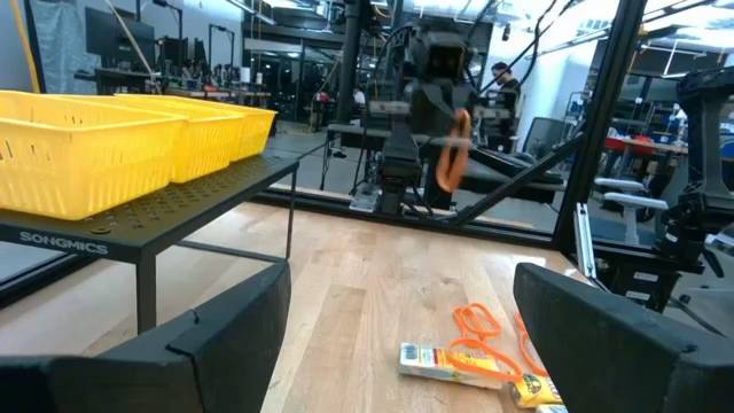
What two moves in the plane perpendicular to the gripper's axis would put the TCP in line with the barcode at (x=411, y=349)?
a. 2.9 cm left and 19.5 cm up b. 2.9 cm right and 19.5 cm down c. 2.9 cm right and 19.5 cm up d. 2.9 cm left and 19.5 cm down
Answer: b. 2.9 cm right and 19.5 cm down
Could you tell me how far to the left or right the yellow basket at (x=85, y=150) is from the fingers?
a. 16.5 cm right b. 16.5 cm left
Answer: b. 16.5 cm left
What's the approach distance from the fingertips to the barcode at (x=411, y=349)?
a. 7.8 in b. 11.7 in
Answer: a. 7.8 in
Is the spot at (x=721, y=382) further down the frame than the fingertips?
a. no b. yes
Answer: b. yes
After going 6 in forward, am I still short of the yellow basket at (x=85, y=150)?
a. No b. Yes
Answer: a. No
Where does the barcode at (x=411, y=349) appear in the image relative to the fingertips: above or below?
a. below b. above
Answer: a. below
